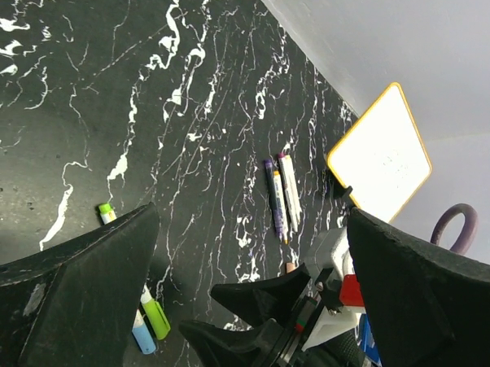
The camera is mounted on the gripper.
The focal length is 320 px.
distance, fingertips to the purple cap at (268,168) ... 32.7 cm
